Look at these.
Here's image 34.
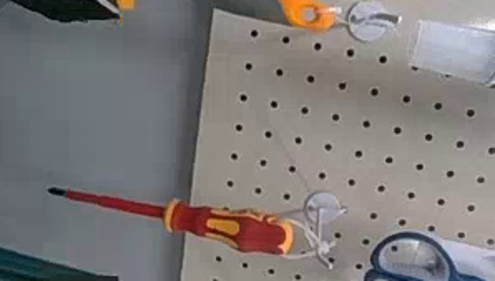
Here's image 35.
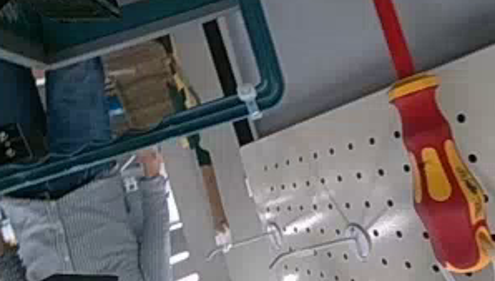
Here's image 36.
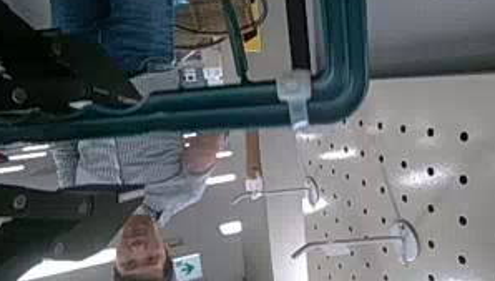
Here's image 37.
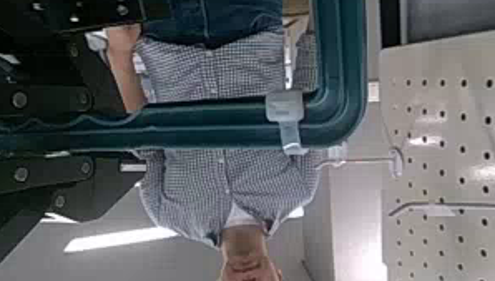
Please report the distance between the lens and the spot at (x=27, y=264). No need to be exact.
The spot at (x=27, y=264) sits about 3525 millimetres away.
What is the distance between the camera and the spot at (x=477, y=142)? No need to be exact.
The spot at (x=477, y=142) sits about 277 millimetres away.
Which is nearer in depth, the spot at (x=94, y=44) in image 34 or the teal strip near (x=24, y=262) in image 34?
Should be the teal strip near (x=24, y=262) in image 34.
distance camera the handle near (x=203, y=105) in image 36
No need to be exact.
Close to 101 millimetres.
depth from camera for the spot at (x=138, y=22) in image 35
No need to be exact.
It's roughly 338 millimetres from the lens.
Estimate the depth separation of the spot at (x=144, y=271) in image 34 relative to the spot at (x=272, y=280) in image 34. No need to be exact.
My estimate is 70 millimetres.
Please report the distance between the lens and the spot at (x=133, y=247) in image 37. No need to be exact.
Looks like 3680 millimetres.
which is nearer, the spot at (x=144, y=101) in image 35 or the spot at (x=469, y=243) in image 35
The spot at (x=469, y=243) in image 35 sits closer.
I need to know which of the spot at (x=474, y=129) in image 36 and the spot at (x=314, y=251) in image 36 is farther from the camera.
the spot at (x=314, y=251) in image 36
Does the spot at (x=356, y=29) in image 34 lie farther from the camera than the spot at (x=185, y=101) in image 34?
no
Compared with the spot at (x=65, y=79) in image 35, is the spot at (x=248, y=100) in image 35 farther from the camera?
no
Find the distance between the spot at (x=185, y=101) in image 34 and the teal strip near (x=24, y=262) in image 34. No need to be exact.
About 195 millimetres, straight-line.
